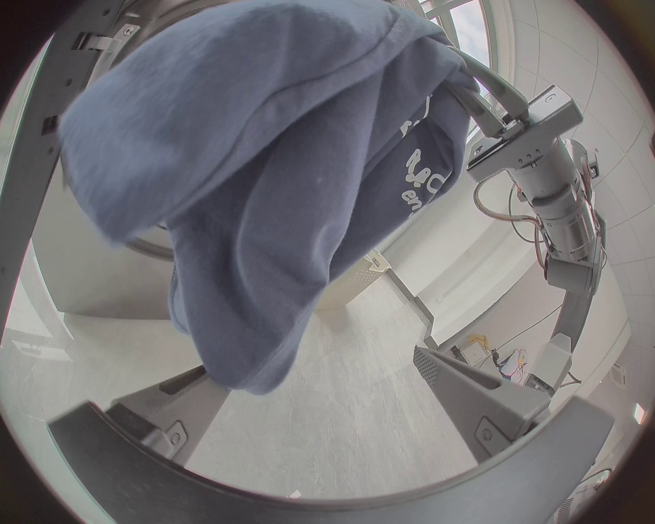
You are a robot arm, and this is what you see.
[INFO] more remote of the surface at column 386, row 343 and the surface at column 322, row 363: The surface at column 386, row 343
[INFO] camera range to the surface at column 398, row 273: 2.4m
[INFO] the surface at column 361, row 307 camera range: 1.2m
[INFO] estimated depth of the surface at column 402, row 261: 2.4m
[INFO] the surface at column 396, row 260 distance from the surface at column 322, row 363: 2.1m
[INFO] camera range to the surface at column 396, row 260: 2.4m
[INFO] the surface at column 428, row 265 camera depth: 2.2m
